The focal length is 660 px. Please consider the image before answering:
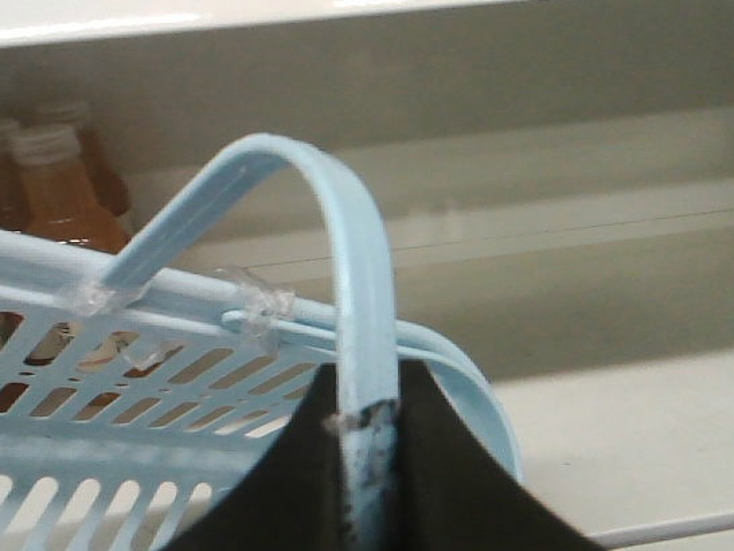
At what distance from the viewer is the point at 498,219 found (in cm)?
64.9

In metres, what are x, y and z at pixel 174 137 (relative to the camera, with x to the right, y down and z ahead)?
(-0.169, -0.121, 0.576)

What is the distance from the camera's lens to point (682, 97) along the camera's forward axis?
61.2 cm

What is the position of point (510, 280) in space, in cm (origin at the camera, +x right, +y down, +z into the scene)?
(13.2, 0.4, 61.1)

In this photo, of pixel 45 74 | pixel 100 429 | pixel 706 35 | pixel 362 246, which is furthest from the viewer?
pixel 706 35

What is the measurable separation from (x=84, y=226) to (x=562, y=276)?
1.344 feet

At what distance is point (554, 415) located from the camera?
0.44 meters

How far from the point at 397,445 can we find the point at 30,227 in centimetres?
42.4

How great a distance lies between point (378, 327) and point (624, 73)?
58.5 cm

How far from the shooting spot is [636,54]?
59.0cm

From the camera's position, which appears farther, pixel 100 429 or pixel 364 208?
pixel 100 429

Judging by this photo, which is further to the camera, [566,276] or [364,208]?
[566,276]

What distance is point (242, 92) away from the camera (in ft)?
1.87

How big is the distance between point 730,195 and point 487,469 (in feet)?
2.25

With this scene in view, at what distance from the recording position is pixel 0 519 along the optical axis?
261 millimetres

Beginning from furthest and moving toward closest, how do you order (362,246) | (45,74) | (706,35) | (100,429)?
(706,35) → (45,74) → (100,429) → (362,246)

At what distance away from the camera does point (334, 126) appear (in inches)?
23.24

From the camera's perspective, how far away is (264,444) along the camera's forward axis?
0.28 meters

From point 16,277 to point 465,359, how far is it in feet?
0.47

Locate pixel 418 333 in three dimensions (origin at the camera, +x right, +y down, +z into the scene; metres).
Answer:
(0.016, 0.019, 0.213)

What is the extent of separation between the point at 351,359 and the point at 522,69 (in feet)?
1.80

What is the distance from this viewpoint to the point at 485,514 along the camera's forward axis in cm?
7.2
